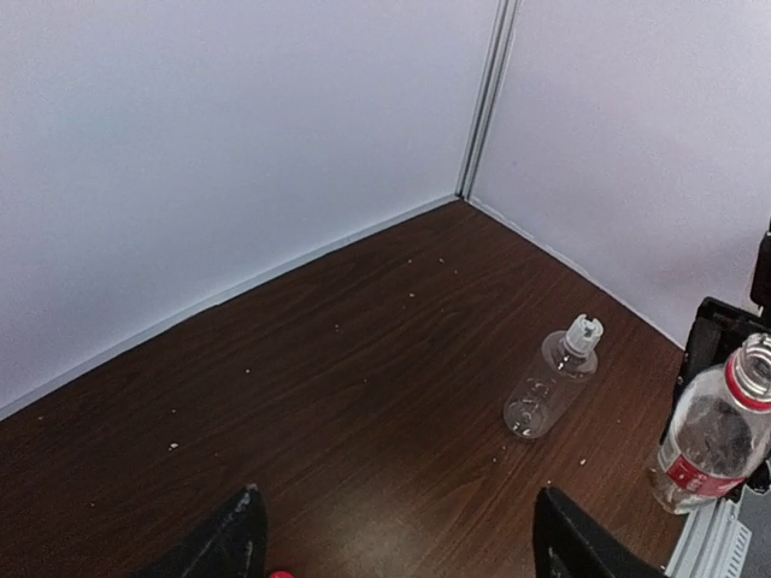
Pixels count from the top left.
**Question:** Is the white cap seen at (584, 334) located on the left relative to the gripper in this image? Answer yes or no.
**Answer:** no

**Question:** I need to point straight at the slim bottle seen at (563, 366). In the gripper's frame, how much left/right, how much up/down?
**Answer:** 0.170 m to the right, then 0.138 m down

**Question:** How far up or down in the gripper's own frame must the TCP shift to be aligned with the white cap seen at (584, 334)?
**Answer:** 0.095 m down

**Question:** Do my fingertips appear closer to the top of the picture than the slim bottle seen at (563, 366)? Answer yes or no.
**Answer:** no

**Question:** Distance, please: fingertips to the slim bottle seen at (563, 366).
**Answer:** 0.348 m

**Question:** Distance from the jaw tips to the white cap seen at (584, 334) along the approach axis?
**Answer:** 0.262 m

